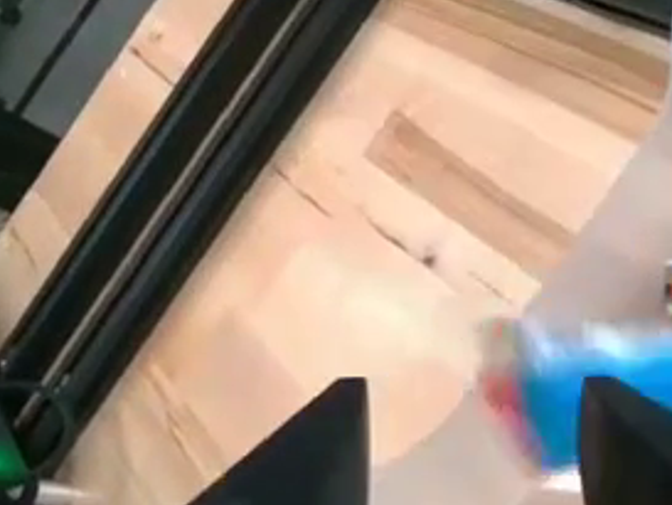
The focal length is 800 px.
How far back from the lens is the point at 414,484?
11 inches.

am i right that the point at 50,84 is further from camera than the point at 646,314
Yes.

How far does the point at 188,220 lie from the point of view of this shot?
15 inches.

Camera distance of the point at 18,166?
31 inches.

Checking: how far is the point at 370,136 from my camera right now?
13 inches.

